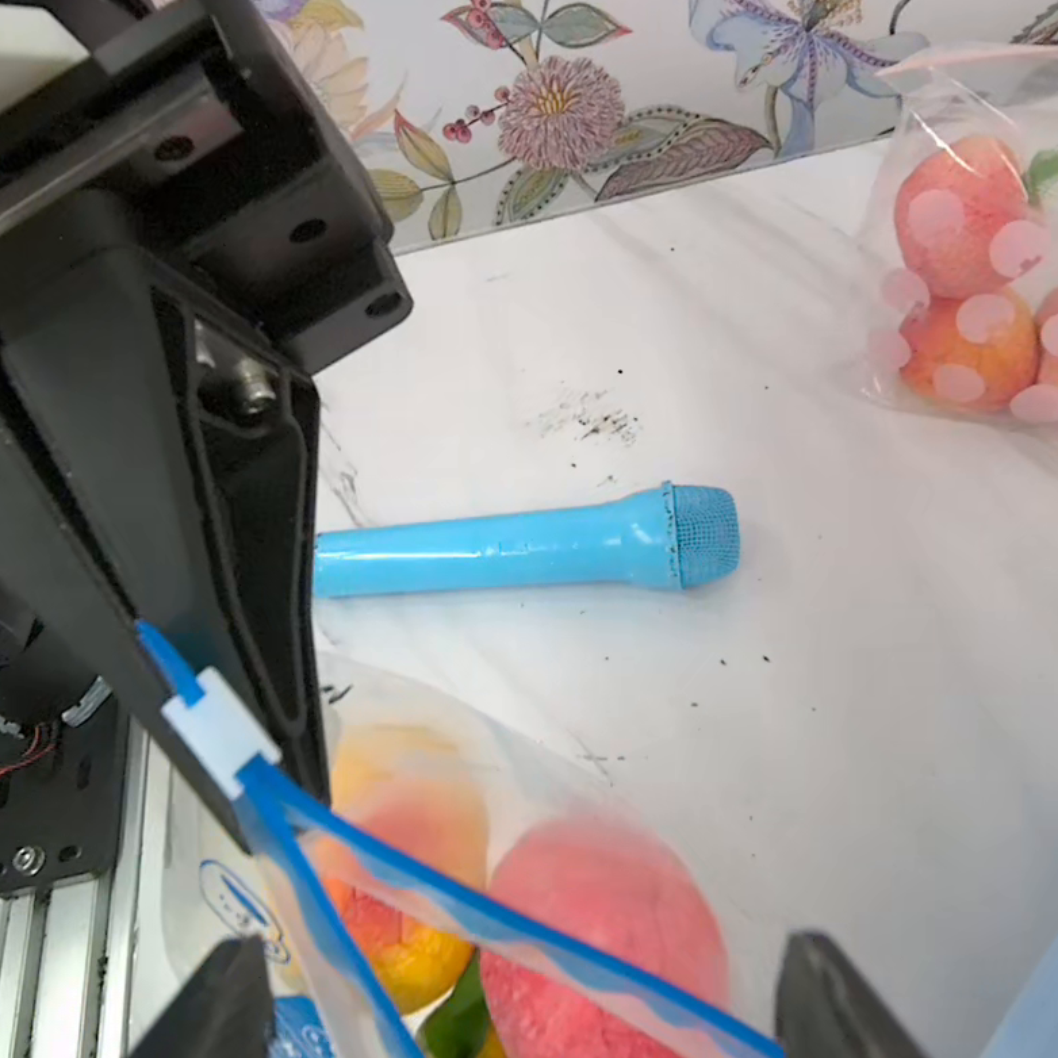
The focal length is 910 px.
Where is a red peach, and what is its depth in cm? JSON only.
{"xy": [973, 351], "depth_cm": 44.3}
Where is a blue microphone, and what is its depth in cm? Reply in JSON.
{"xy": [667, 541], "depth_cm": 41.7}
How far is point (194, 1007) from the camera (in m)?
0.081
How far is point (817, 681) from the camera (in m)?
0.417
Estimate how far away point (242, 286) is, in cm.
15.3
